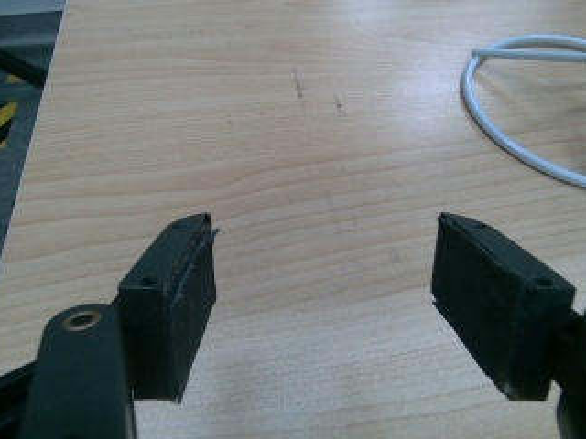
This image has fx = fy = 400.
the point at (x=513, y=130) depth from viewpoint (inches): 8.8
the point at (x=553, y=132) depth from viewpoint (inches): 8.8
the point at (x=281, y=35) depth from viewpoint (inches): 10.6
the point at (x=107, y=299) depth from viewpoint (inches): 6.2
